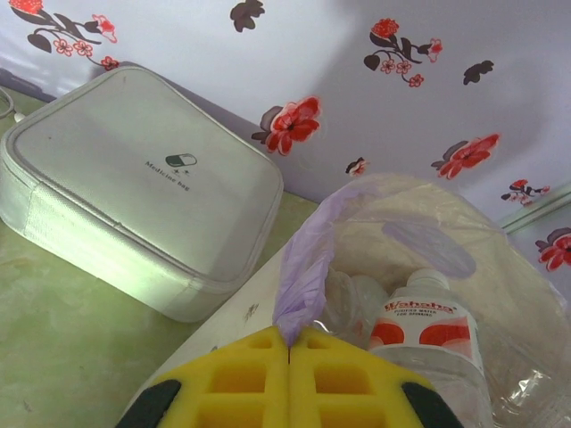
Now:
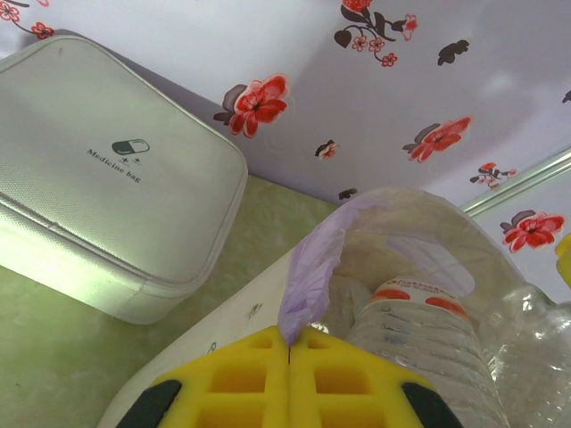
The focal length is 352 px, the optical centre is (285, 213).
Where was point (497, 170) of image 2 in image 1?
[529, 187]
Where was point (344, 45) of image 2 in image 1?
[373, 68]
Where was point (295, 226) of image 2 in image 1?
hidden
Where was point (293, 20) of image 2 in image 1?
[326, 47]
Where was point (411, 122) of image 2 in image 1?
[439, 139]
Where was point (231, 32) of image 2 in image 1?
[270, 59]
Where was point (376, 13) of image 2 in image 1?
[402, 39]
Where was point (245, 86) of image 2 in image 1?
[281, 108]
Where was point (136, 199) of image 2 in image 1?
[186, 205]
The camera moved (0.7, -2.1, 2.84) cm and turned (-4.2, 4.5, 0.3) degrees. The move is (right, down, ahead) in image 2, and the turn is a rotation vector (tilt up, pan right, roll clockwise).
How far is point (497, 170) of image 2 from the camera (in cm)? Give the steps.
Match in image 1: (529, 187)
Lens distortion: small
With the camera's turn undone = (529, 187) rotated by (4.2, -4.5, -0.3) degrees = (492, 162)
Shift in y = 162 - 170 = -8 px, too small to triangulate
Estimated depth ≈ 73.1 cm
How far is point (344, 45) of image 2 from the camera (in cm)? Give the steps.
Match in image 1: (373, 68)
Lens distortion: small
With the camera's turn undone = (373, 68) rotated by (4.2, -4.5, -0.3) degrees = (346, 39)
Shift in y = 39 - 45 = -6 px, too small to triangulate
Estimated depth ≈ 44.2 cm
